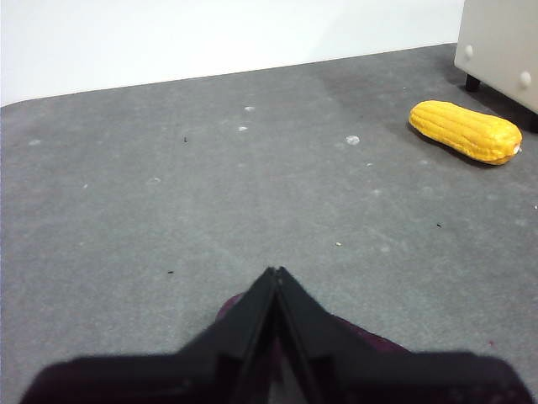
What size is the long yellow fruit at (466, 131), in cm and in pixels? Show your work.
Physical size ≈ 12.5 cm
Edge pixels: (409, 114), (519, 148)
Size in the image = sqrt((519 - 409)^2 + (148 - 114)^2) = 115 px
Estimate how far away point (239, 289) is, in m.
0.277
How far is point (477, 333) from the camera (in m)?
0.232
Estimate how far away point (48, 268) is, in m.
0.313
